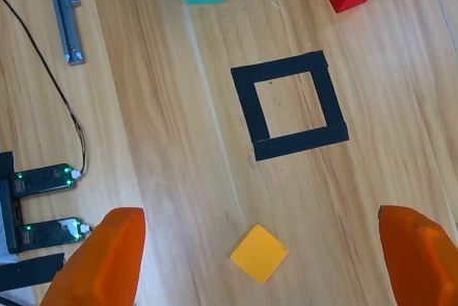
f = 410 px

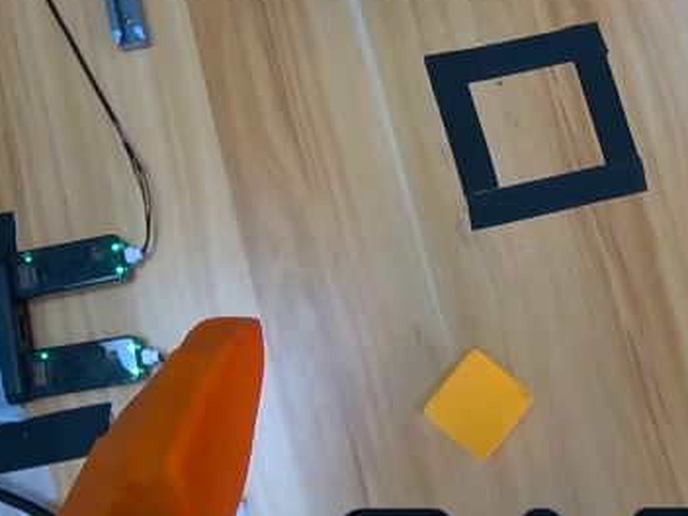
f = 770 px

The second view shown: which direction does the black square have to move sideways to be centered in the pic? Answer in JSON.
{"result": "left"}
